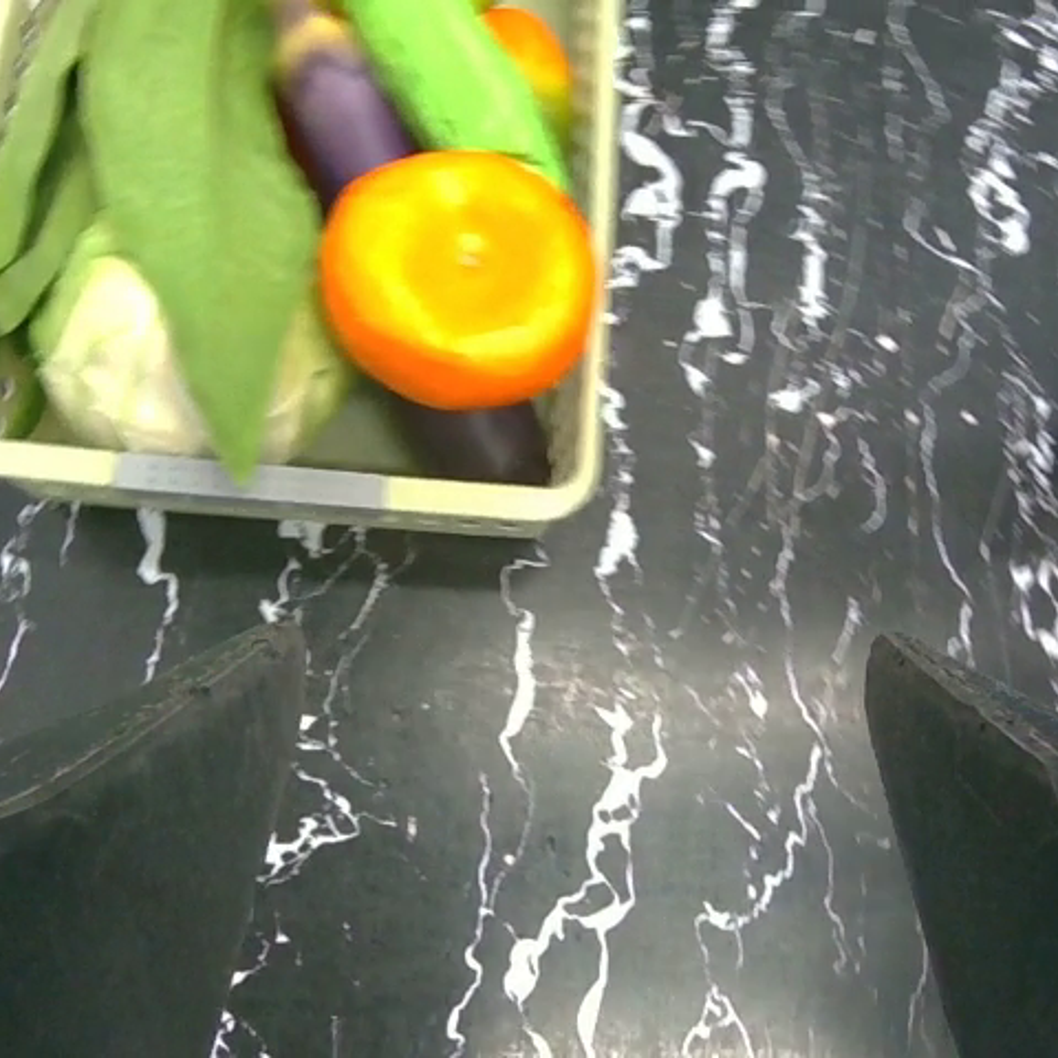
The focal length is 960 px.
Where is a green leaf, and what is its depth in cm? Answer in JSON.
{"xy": [206, 203], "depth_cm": 27.6}
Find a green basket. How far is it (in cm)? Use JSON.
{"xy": [362, 486], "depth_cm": 28.9}
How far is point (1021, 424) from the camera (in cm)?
42.3
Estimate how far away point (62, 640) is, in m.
0.34
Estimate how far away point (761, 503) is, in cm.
39.6
